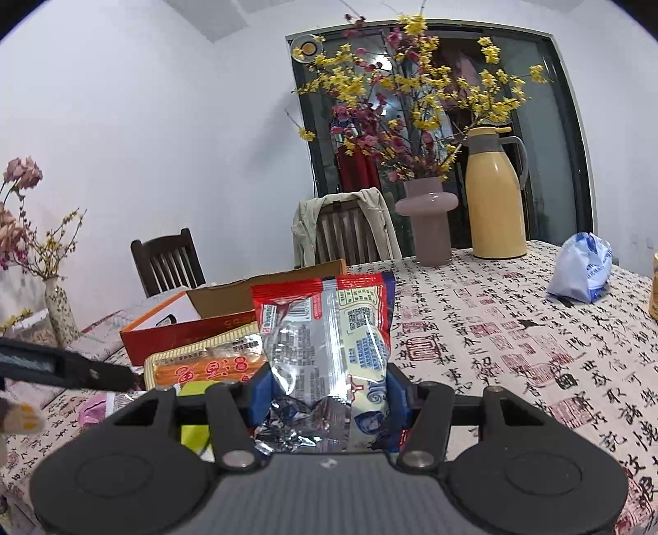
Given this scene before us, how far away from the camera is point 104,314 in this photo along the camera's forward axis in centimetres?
83.5

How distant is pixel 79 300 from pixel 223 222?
119.1cm

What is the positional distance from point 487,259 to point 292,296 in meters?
0.606

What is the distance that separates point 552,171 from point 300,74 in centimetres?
221.2

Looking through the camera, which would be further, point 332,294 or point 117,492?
point 332,294

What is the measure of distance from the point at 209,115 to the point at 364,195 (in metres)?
1.236

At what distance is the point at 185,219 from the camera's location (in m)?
1.412

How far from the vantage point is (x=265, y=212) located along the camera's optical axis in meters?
2.017

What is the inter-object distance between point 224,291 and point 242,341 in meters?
0.272

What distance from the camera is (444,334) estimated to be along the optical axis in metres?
0.349

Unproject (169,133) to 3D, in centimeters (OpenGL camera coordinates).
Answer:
(-83.6, 84.7, -126.9)

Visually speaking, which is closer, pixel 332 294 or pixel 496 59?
pixel 332 294

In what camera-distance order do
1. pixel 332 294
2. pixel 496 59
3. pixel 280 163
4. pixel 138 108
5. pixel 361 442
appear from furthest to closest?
pixel 280 163 → pixel 138 108 → pixel 496 59 → pixel 332 294 → pixel 361 442

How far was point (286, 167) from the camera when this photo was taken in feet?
6.559

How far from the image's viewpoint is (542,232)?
2.198 m

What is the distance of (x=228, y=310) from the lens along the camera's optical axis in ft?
1.914

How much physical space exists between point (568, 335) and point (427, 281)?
1.064 ft

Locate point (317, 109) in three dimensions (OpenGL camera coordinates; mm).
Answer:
(-92, 1378, -1954)

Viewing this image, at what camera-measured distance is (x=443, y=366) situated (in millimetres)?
283

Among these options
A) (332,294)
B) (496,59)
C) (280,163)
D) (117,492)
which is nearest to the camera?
(117,492)

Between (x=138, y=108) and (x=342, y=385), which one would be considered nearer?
(x=342, y=385)

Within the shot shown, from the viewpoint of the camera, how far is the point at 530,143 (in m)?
1.966

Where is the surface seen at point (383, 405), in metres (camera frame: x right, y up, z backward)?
(0.022, -0.045, -0.120)
